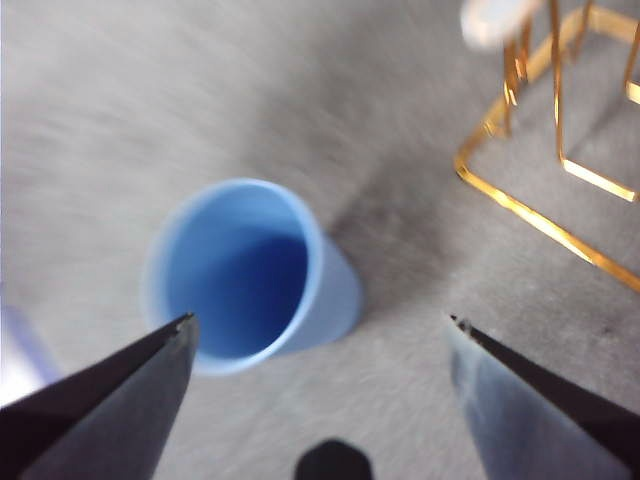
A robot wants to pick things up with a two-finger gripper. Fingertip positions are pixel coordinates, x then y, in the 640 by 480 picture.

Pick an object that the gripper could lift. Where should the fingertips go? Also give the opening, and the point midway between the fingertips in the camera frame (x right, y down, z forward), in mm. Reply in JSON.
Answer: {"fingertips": [[200, 336], [317, 203]], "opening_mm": 90, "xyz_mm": [-35, 16, 228]}

